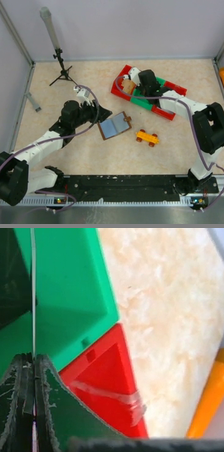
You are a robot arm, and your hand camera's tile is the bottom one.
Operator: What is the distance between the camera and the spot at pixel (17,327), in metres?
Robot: 0.25 m
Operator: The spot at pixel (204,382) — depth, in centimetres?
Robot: 56 cm
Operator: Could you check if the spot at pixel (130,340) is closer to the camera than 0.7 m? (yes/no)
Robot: Yes
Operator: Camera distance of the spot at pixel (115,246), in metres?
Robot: 0.36 m
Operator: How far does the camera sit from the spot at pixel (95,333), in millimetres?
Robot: 231 mm
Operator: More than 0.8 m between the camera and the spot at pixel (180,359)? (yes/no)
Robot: No
